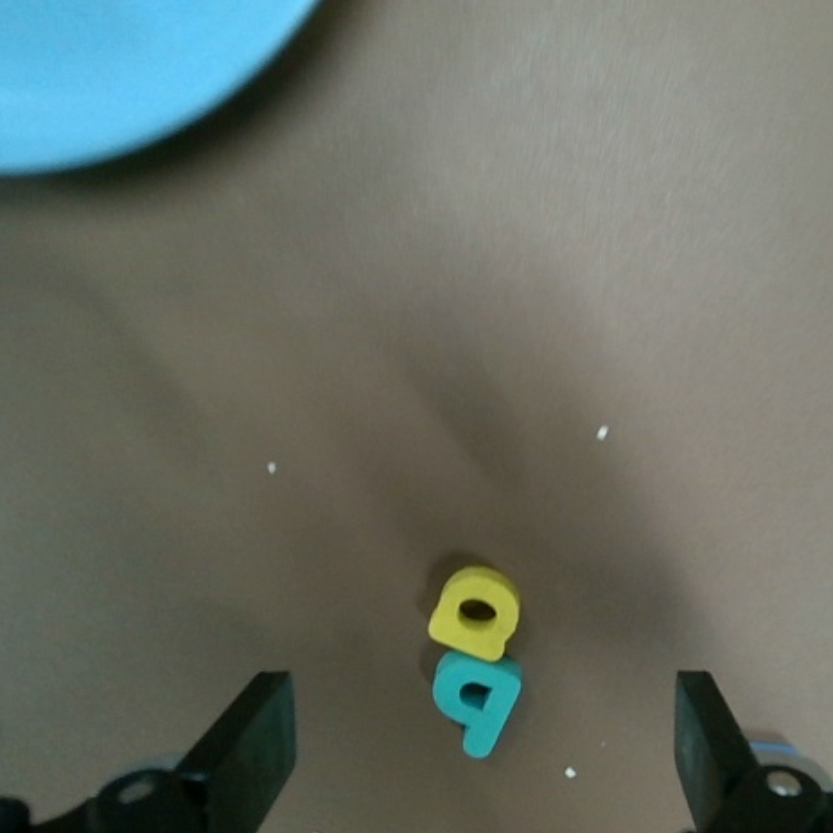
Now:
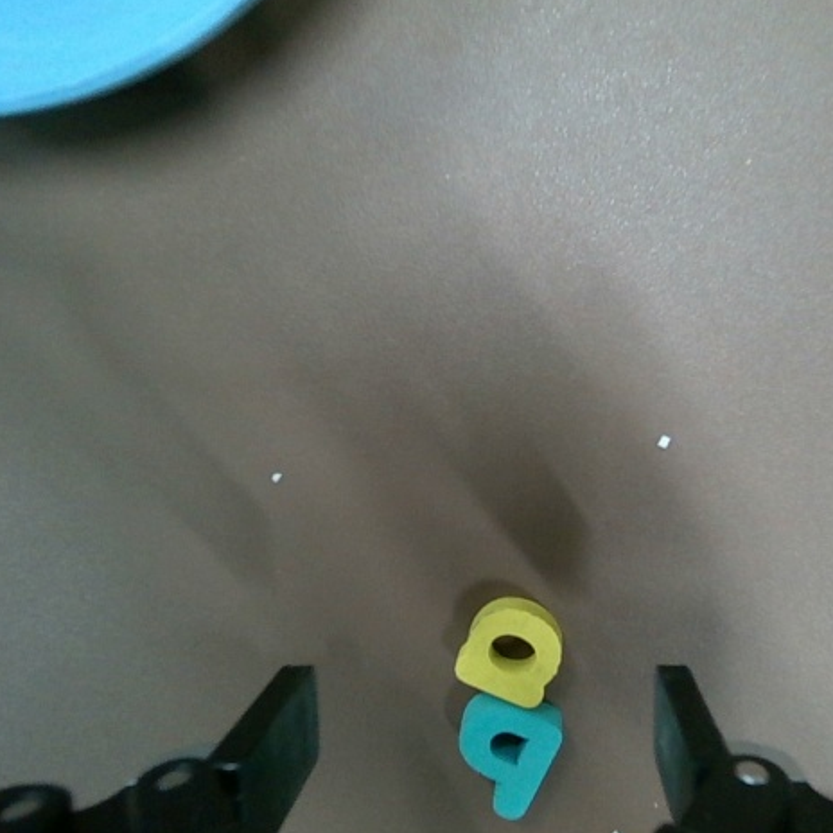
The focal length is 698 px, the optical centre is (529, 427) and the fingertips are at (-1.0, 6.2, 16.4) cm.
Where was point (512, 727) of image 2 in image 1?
[478, 678]
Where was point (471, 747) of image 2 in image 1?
[443, 697]
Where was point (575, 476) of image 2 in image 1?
[528, 463]
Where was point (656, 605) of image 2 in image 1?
[599, 572]
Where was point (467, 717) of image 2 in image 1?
[439, 670]
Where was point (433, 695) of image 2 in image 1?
[409, 653]
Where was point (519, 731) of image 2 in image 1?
[484, 681]
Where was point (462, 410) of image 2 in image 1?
[431, 407]
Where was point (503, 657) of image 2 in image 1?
[469, 618]
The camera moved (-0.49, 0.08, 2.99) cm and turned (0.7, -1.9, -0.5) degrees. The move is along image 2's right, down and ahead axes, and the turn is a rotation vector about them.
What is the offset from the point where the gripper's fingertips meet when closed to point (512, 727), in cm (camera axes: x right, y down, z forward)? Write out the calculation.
Same point in image 1: (478, 678)
Lens distortion: small
Corrected for the turn = (478, 678) rotated by (-0.7, 1.9, 0.5) degrees = (499, 687)
Disparity in y = 687 − 727 = -40 px
Pixels from centre = 687 − 427 = 260 px
Depth = (focal length × move down − pixels from centre × move ahead) ÷ disparity = (698 × 0.08 − 260 × 2.99) ÷ (-40) = (55.84 − 777.4) ÷ (-40) = -721.56 ÷ (-40) = 18.0 cm
Right of the camera = (x − centre x) × depth ÷ focal length = (512 − 529) × 18.0 ÷ 698 = -0.4 cm
Down from the camera = (y − centre y) × depth ÷ focal length = (727 − 427) × 18.0 ÷ 698 = 7.7 cm
From the fingertips = (right, down, depth) − fingertips = (-0.4, 7.7, 18.0) − (-1.0, 6.2, 16.4) = (0.6, 1.5, 1.6) cm
Between the fingers? maybe
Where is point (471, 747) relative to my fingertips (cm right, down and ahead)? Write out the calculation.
Same point in image 1: (443, 697)
Lens distortion: small
Corrected for the turn = (443, 697) rotated by (-0.7, 1.9, 0.5) degrees = (464, 705)
Disparity in y = 705 − 747 = -42 px
Pixels from centre = 705 − 427 = 278 px
Depth = (focal length × move down − pixels from centre × move ahead) ÷ disparity = (698 × 0.08 − 278 × 2.99) ÷ (-42) = (55.84 − 831.22) ÷ (-42) = -775.38 ÷ (-42) = 18.5 cm
Right of the camera = (x − centre x) × depth ÷ focal length = (471 − 529) × 18.5 ÷ 698 = -1.5 cm
Down from the camera = (y − centre y) × depth ÷ focal length = (747 − 427) × 18.5 ÷ 698 = 8.5 cm
From the fingertips = (right, down, depth) − fingertips = (-1.5, 8.5, 18.5) − (-1.0, 6.2, 16.4) = (-0.5, 2.3, 2.1) cm
Between the fingers? no
